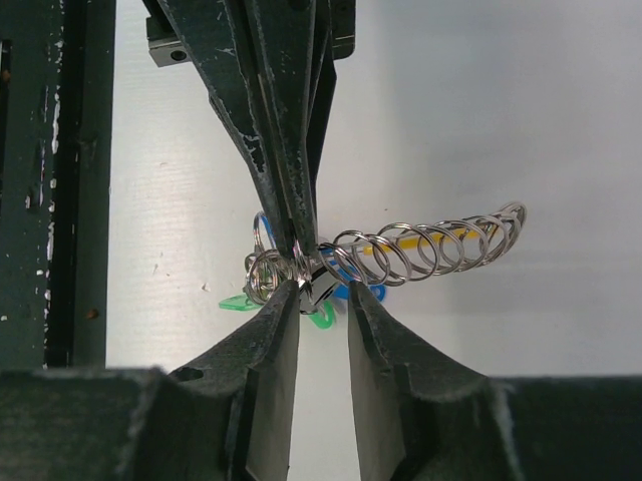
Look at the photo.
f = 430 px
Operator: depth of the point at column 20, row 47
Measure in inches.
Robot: Roughly 13.2 in.
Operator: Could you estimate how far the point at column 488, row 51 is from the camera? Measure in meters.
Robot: That's 0.315 m.
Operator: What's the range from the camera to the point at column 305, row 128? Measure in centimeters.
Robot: The depth is 12.9 cm.
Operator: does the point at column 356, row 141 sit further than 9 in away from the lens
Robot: Yes
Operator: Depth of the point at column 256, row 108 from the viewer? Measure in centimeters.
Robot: 12.4 cm or so.
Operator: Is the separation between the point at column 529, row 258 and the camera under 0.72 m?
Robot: Yes
